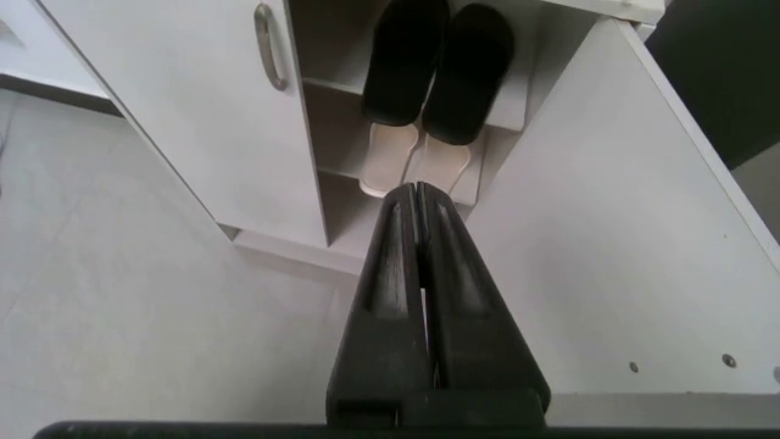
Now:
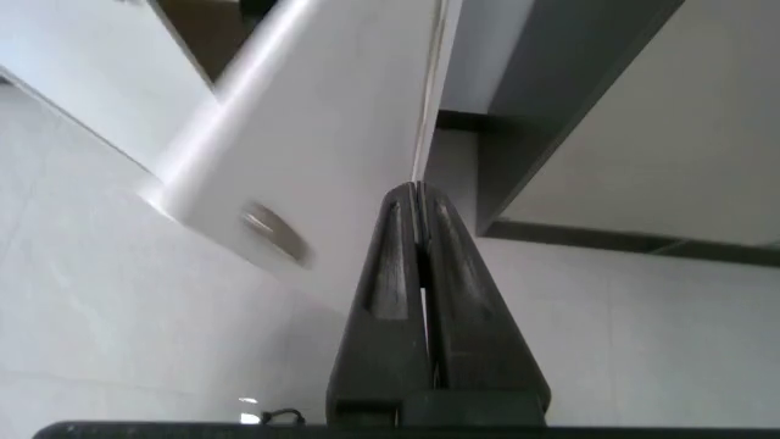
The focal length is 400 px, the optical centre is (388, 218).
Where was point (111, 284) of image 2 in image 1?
[146, 307]
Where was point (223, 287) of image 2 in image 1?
[257, 321]
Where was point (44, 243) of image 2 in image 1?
[85, 258]
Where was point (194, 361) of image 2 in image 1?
[220, 393]
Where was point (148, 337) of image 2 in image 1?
[177, 364]
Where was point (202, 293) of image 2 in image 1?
[236, 325]
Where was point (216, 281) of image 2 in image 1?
[250, 315]
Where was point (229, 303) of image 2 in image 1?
[261, 338]
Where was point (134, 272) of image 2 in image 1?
[171, 297]
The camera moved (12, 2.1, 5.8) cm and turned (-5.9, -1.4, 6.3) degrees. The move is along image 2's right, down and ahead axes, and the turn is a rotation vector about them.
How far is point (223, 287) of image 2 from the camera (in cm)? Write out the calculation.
Same point in image 1: (257, 321)
Lens distortion: small
With the camera's turn undone = (257, 321) rotated by (5.9, 1.4, -6.3) degrees = (280, 290)
Parallax in x = 280 - 223 = 57 px
Pixels from centre = 280 - 388 = -108 px
Depth = (focal length × move right - pixels from centre × move ahead) / parallax = (400 × 12 - (-108) × 5.8) / 57 = (4800 - (-626.4)) / 57 = 5426.4 / 57 = 95.2 cm
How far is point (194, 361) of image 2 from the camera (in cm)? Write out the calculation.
Same point in image 1: (220, 393)
Lens distortion: small
With the camera's turn undone = (220, 393) rotated by (5.9, 1.4, -6.3) degrees = (255, 360)
Parallax in x = 255 - 194 = 61 px
Pixels from centre = 255 - 388 = -133 px
Depth = (focal length × move right - pixels from centre × move ahead) / parallax = (400 × 12 - (-133) × 5.8) / 61 = (4800 - (-771.4)) / 61 = 5571.4 / 61 = 91.3 cm
